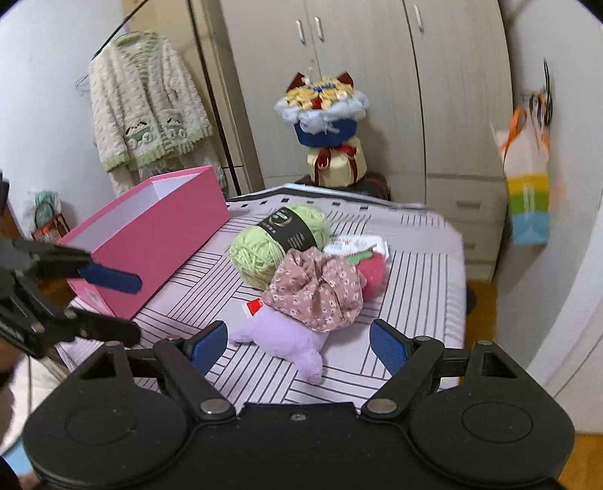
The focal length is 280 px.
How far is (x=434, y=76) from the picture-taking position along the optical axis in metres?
0.754

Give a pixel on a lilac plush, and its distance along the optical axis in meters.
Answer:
(281, 340), 0.234 meters

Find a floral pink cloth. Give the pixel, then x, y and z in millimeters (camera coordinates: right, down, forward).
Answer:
[317,291], at (13, 39, 236)

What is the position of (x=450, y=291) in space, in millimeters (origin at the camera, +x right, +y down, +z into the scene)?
(170, 51, 285)

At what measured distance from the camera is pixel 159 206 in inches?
14.54

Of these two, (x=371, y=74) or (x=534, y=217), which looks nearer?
(x=534, y=217)

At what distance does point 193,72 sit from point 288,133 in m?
0.646

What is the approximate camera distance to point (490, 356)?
7.2 cm

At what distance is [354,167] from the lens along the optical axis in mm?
872

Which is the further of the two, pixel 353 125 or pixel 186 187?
pixel 353 125

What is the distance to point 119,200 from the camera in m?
0.487

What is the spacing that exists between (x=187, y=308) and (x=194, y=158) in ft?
3.922

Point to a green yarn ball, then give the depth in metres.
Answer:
(273, 243), 0.309 metres

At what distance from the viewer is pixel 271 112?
1055 mm

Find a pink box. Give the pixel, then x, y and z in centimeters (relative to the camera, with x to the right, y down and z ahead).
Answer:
(150, 241), at (-21.3, -0.7, 35.9)

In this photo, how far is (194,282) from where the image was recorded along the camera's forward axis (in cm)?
37.9

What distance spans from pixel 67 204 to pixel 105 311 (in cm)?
144.9

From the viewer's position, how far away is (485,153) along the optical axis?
0.822 m

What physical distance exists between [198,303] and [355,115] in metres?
0.681

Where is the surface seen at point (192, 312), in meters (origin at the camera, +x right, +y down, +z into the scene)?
(-0.136, 0.083, 0.327)

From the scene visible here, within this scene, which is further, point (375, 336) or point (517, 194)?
point (517, 194)
